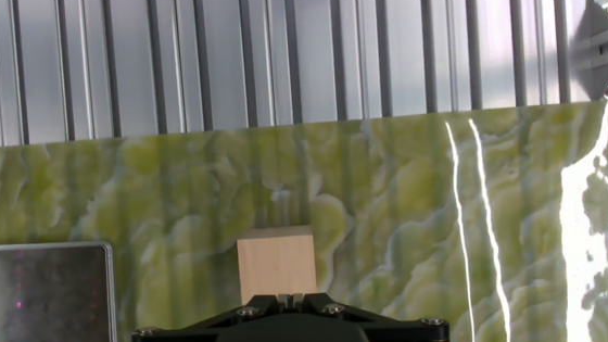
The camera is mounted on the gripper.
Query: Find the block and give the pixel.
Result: (x=276, y=263)
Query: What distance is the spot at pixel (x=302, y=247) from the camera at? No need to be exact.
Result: 38 cm
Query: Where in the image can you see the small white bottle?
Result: not in frame
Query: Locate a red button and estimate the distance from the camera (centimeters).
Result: red button not visible
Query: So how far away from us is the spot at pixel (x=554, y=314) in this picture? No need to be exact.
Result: 45 cm
